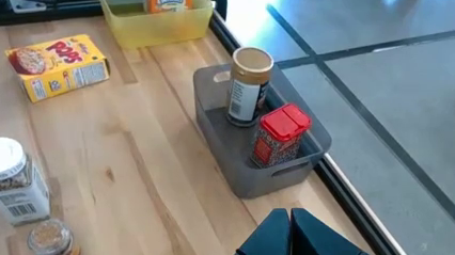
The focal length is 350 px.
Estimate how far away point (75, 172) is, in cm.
45.7
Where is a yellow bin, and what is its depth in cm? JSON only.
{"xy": [140, 29], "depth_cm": 59.8}
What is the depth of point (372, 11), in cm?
279.2
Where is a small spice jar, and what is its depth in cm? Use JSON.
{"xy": [52, 244], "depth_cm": 34.4}
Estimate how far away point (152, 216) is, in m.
0.442
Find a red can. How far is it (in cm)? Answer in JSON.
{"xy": [284, 123], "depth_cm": 46.6}
